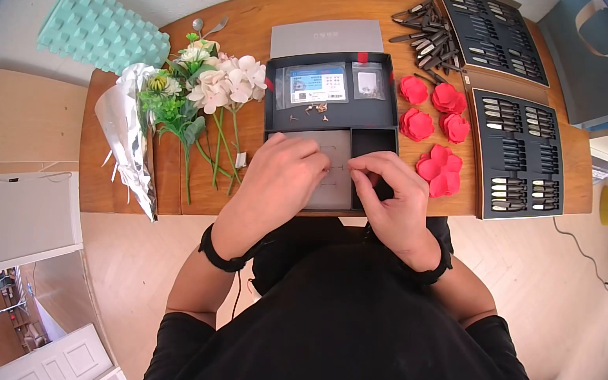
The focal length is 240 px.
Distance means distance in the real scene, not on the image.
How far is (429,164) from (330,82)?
208mm

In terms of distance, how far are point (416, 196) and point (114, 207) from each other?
64.2 cm

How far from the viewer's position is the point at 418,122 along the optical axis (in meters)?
0.337

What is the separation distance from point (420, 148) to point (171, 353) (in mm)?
466

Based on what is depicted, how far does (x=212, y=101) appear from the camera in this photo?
0.321 metres

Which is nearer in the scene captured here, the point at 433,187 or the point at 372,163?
the point at 372,163

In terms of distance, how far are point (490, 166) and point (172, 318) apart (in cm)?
56.3

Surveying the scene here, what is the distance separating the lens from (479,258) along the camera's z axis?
0.911m

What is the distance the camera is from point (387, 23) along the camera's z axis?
0.352m

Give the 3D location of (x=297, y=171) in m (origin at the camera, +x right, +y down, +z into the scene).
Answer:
(-0.007, -0.020, 0.264)

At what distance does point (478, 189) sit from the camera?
0.327m

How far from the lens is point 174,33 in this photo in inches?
16.78

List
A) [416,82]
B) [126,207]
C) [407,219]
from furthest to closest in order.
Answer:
[126,207] → [416,82] → [407,219]

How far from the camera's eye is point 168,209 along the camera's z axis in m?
0.440

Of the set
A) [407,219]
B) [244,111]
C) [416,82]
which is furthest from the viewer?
[244,111]

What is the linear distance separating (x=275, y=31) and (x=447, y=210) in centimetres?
42.3

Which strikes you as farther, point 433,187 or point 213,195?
point 213,195

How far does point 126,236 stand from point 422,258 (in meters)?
1.696

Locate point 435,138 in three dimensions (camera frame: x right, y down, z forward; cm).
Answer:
(21.4, -8.8, 34.9)

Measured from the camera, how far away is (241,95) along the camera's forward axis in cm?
31.9

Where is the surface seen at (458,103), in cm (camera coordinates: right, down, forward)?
(25.3, -14.7, 32.0)

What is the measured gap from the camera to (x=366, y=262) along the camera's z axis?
37.9 centimetres
